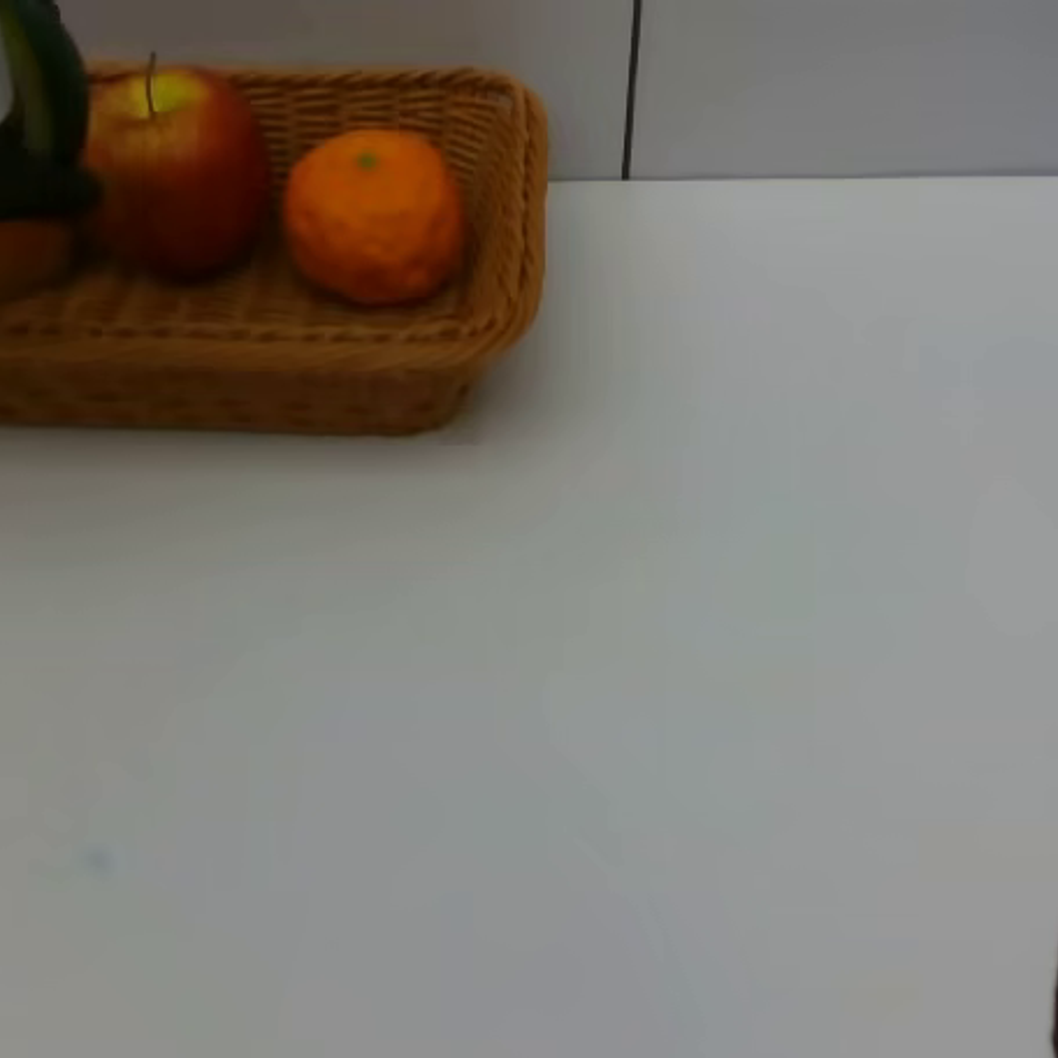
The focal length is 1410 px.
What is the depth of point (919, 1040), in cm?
40.0
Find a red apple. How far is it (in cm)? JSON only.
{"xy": [177, 149], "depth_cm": 56.8}
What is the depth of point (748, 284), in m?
0.633
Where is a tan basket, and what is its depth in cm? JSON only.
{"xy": [249, 349], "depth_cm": 50.1}
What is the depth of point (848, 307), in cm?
62.2
